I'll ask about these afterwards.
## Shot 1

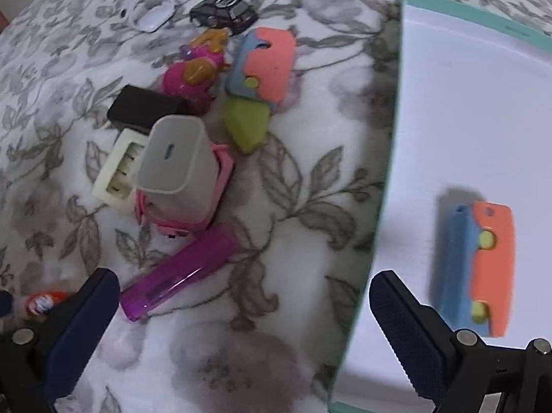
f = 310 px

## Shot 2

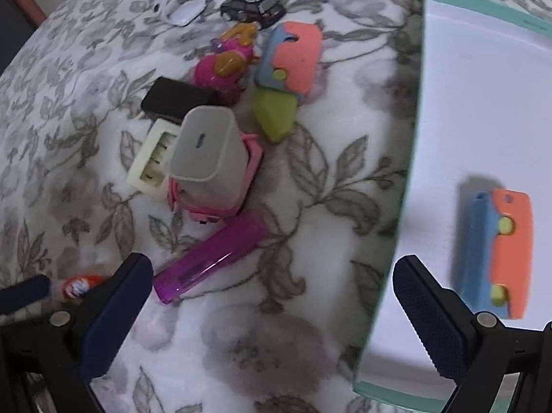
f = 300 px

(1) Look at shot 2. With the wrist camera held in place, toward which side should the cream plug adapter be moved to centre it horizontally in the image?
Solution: Right.
